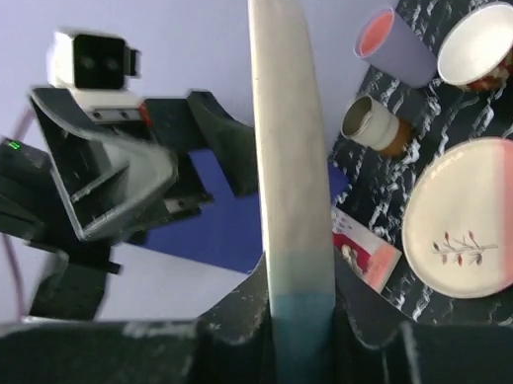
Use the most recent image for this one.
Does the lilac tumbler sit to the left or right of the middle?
right
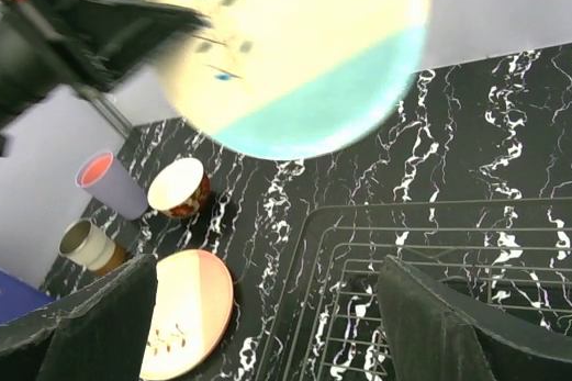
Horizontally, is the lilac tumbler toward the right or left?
left
